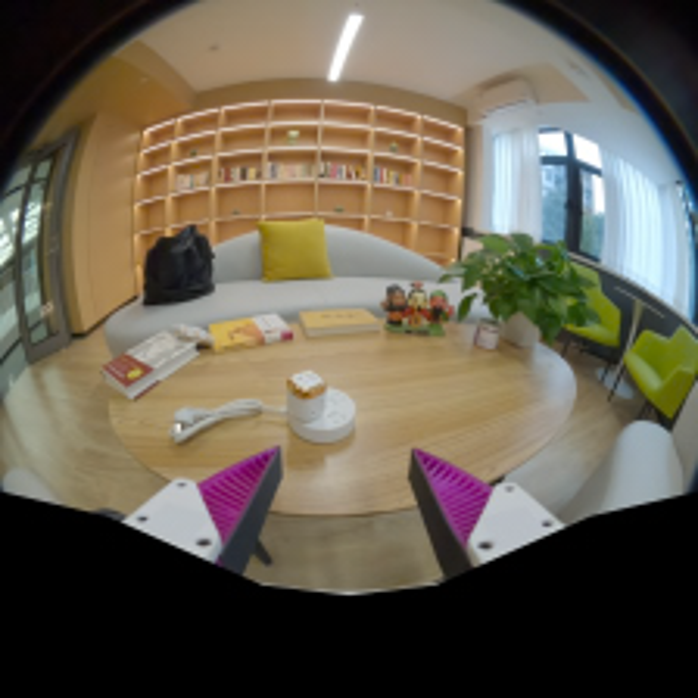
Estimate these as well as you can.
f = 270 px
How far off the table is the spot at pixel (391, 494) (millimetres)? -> 0
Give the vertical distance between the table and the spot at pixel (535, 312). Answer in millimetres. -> 155
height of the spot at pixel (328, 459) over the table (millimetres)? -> 0
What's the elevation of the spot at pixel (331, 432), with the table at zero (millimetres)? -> 23
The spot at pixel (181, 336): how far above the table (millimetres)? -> 48
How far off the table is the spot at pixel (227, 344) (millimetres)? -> 17
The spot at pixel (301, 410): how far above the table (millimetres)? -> 54
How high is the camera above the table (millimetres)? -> 286
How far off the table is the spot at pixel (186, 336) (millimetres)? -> 50
